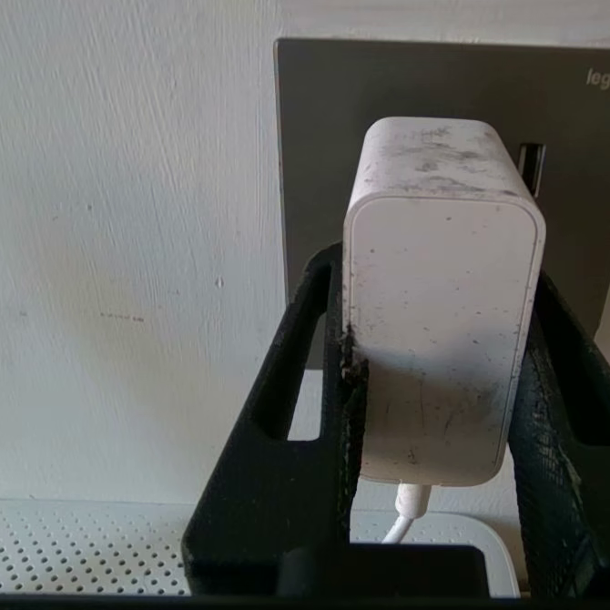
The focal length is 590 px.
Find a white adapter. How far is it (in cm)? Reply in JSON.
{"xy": [446, 224], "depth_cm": 8.6}
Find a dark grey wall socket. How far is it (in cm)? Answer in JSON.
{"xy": [564, 98], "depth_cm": 14.2}
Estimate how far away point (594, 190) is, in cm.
15.3
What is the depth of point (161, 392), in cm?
18.9
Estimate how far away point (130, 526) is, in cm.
19.9
